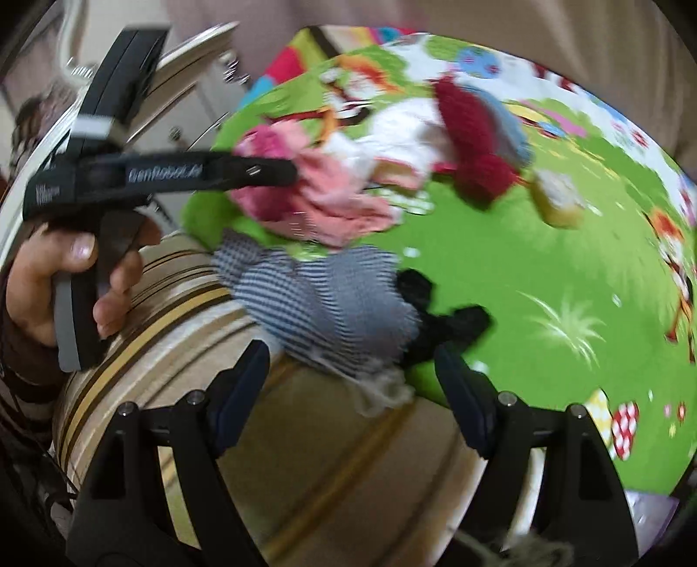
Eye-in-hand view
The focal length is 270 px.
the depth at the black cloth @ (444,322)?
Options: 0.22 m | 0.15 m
0.15 m
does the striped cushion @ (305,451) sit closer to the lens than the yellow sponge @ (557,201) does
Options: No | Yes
Yes
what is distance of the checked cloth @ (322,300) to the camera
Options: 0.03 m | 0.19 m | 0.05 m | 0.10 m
0.19 m
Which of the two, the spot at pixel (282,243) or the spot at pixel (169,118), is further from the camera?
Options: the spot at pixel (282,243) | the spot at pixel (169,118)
the spot at pixel (169,118)
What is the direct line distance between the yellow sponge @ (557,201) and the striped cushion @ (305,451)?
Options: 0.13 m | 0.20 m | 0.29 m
0.29 m
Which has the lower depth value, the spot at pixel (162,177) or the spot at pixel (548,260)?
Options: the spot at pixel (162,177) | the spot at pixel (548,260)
the spot at pixel (162,177)
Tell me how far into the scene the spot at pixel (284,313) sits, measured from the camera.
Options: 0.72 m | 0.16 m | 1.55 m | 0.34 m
0.16 m
